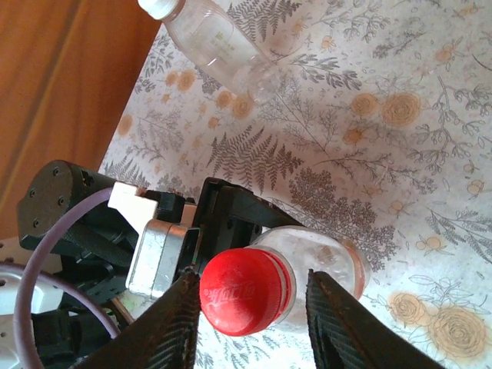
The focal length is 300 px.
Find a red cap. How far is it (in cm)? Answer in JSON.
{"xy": [244, 284], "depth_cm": 10.3}
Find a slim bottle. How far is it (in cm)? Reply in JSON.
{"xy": [202, 31], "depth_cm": 30.3}
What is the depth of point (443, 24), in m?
0.312
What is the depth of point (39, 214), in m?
0.207
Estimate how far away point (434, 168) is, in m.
0.292
